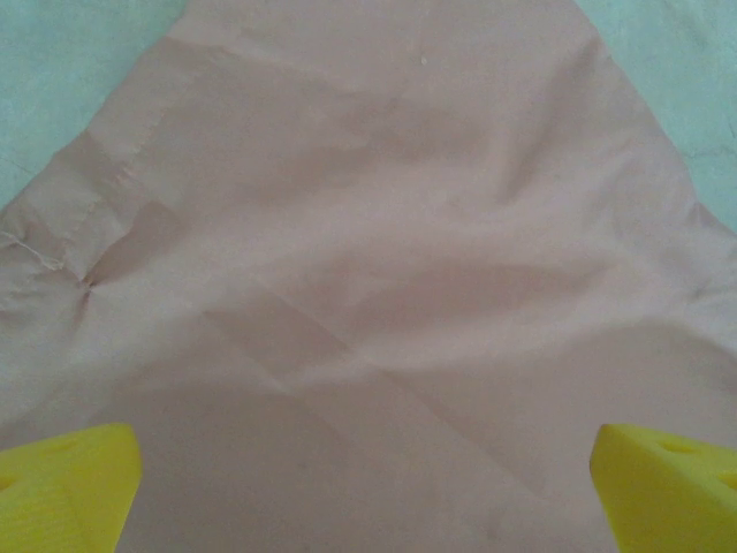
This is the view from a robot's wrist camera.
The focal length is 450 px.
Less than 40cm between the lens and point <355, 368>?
yes
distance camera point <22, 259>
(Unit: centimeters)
around 14.8cm
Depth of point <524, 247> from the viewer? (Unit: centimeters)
around 22.1cm
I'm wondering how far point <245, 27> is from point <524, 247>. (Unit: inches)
around 6.2in
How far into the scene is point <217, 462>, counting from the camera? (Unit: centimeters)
around 16.7cm
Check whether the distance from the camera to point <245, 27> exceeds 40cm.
no
